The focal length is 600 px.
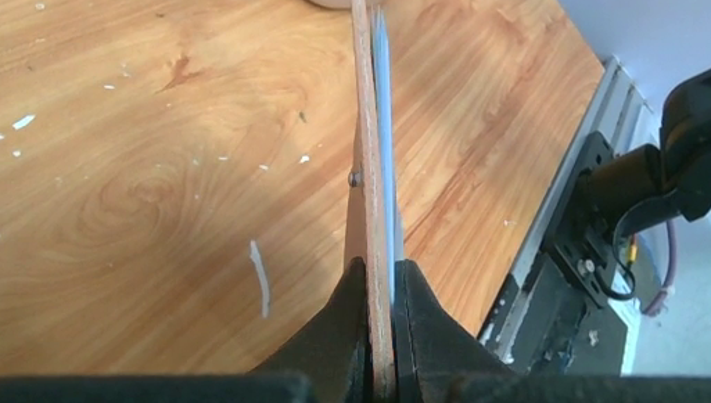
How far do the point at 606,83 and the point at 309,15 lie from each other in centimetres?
43.4

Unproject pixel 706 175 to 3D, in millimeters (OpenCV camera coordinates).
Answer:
(239, -18, 391)

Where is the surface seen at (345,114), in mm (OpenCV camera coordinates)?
(-5, -49, 338)

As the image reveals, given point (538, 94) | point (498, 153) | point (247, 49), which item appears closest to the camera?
point (247, 49)

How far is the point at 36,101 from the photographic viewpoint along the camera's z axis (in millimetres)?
227

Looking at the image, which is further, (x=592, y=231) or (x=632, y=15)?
(x=632, y=15)

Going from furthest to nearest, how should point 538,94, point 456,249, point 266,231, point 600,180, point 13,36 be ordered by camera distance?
1. point 538,94
2. point 600,180
3. point 456,249
4. point 266,231
5. point 13,36

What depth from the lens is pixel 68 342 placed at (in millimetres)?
202

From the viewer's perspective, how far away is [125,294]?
0.721 ft

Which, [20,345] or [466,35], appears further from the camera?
[466,35]

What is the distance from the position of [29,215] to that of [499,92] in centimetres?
36.0

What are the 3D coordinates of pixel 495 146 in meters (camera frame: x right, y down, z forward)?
(0.103, -0.041, 0.434)

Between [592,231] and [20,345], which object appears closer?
[20,345]

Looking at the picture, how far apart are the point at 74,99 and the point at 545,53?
0.460 m

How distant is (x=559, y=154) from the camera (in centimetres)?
50.1

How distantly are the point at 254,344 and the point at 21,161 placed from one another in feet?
0.356

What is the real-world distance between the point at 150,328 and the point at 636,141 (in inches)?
23.02

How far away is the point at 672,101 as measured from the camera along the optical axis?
42.5cm

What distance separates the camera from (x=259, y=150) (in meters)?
0.287

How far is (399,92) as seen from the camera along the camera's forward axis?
0.382 m

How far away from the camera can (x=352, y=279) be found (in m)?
0.126

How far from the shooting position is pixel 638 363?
441mm

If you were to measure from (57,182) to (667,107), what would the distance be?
401mm
